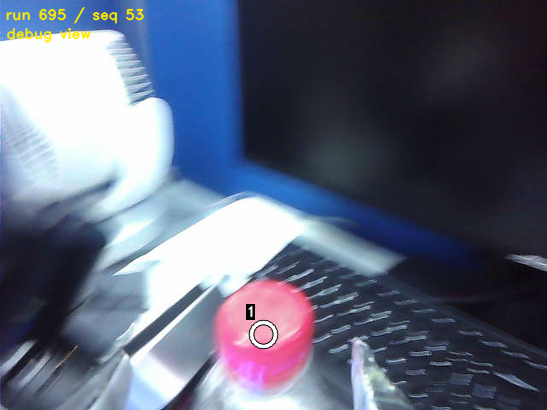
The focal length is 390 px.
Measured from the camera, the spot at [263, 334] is thirteen centimetres away.
